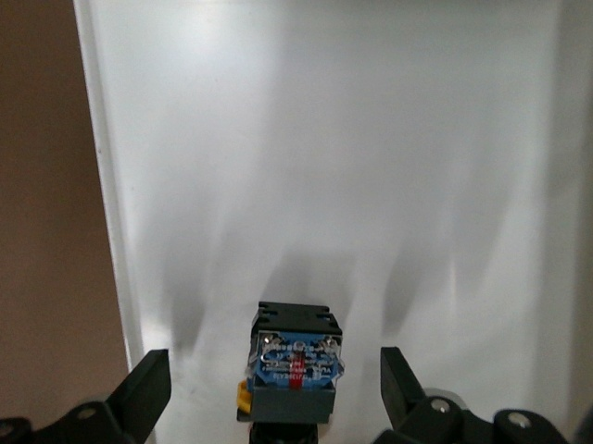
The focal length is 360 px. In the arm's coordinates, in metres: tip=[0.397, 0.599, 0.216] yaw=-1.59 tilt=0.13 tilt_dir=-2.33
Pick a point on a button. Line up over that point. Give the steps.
Button: pixel (295, 363)
Where the gripper would land: (275, 353)
Error right in the image ≈ 0.007 m
Error up in the image ≈ 0.013 m, ignoring height (the point only appears below the landing spot because of the viewpoint)
Image right, in the arm's axes = (cos(yaw), sin(yaw)) = (cos(-1.59), sin(-1.59)) = (-0.019, -1.000)
Image up, in the arm's axes = (-sin(yaw), cos(yaw)) = (1.000, -0.019)
Move = error right · image right + error up · image up = 0.007 · (-0.019, -1.000) + 0.013 · (1.000, -0.019) = (0.013, -0.007) m
New position = tip + move = (0.397, 0.599) + (0.013, -0.007) = (0.410, 0.592) m
Length of the move = √(0.013² + (-0.007)²) = 0.015 m
Lined up already (within 0.02 m)? 0.015 < 0.02, so yes
